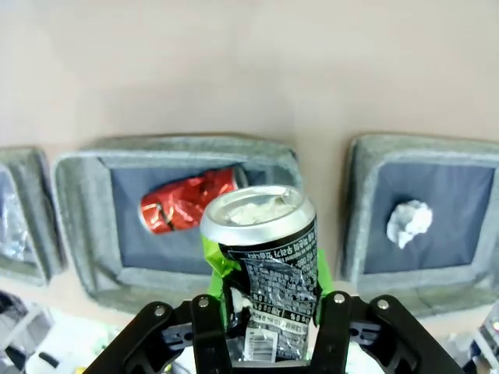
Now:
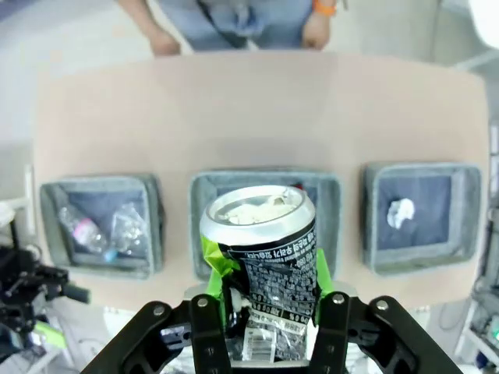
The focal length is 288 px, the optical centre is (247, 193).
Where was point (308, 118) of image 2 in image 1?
[254, 48]
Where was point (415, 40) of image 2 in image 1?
out of view
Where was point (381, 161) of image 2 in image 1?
[386, 131]
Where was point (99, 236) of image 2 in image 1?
out of view
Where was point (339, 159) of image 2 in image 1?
[309, 122]
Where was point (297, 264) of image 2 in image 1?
moved
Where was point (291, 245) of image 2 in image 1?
moved
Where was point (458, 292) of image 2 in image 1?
[468, 323]
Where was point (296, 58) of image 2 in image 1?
out of view
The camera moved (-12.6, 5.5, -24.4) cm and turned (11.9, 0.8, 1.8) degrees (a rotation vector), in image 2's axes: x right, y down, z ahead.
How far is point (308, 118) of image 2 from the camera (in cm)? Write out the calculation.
Match in image 1: (254, 48)
Lens distortion: too large to triangulate
Estimated depth ~ 57.0 cm
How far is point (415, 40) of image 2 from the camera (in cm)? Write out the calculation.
Match in image 1: out of view, so can't triangulate
Estimated depth ~ 131.6 cm
